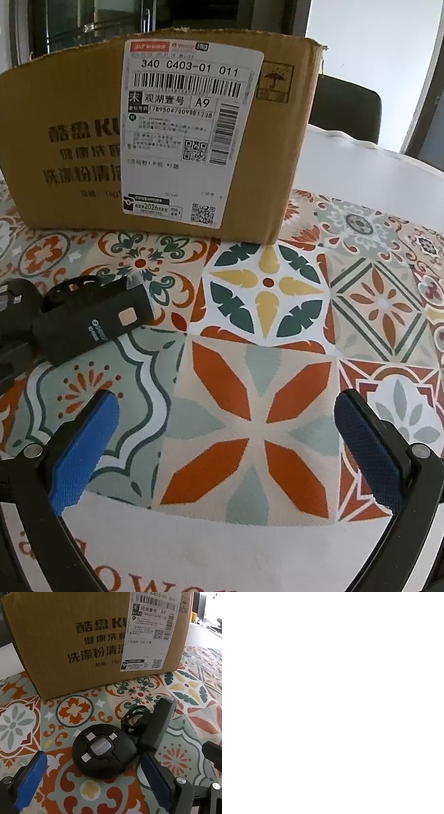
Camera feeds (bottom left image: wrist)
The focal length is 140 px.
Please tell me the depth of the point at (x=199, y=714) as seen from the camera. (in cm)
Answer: 17.2 centimeters.
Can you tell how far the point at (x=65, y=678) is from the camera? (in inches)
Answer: 6.7 inches.
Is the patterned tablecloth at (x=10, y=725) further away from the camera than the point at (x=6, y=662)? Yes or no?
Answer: No.
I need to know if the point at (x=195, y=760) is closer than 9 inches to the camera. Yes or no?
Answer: Yes.
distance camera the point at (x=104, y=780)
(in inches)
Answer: 4.6 inches.
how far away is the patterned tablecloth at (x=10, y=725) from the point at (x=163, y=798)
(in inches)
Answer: 7.9 inches.
